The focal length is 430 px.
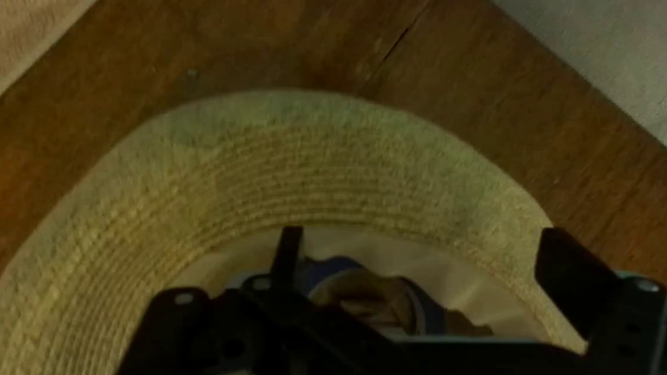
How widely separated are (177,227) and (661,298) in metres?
0.15

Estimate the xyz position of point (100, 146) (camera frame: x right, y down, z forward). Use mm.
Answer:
(-150, -27, 283)

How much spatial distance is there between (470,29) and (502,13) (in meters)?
0.03

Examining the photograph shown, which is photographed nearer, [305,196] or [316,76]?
[305,196]

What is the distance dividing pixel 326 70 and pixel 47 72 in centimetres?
17.8

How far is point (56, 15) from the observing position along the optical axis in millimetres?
279

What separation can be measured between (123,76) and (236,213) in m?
0.17

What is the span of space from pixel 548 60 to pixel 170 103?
0.26m

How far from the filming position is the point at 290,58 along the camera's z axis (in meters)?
0.29

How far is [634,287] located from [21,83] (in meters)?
0.34

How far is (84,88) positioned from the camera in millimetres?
282

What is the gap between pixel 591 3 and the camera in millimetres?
302

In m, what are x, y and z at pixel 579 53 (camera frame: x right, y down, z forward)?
(0.171, -0.093, 0.302)

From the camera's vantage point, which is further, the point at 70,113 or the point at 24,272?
the point at 70,113

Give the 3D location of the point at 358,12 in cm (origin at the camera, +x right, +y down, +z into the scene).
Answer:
(1.7, -11.7, 29.2)

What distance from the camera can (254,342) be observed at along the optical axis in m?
0.11

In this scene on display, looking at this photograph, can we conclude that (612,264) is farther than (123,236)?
Yes

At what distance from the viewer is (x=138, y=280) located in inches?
6.35

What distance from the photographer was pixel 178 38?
286mm

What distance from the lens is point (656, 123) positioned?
1.007 ft

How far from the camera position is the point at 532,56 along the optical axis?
299 millimetres
